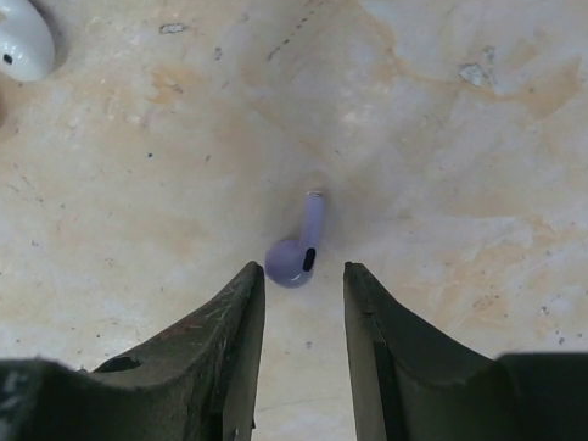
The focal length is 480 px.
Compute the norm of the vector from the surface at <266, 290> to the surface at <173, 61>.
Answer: Approximately 8.1 cm.
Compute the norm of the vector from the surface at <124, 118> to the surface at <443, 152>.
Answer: Approximately 9.6 cm.
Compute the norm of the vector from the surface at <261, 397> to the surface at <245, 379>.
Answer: Approximately 9.2 cm.
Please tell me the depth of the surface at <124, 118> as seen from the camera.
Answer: It's roughly 13.6 cm from the lens.
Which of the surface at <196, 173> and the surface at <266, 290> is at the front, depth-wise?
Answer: That would be the surface at <196, 173>.
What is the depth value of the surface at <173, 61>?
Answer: The camera is 12.9 cm from the surface at <173, 61>.
